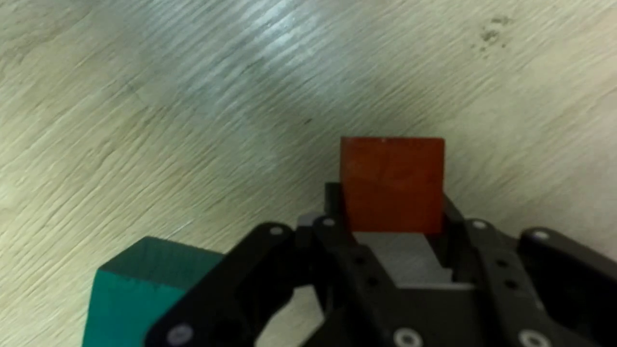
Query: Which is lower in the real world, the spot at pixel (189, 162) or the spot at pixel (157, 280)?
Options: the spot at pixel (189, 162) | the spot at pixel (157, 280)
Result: the spot at pixel (189, 162)
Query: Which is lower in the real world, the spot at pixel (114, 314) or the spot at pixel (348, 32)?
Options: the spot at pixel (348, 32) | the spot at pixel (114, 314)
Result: the spot at pixel (348, 32)
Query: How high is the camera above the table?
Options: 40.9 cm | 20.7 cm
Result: 20.7 cm
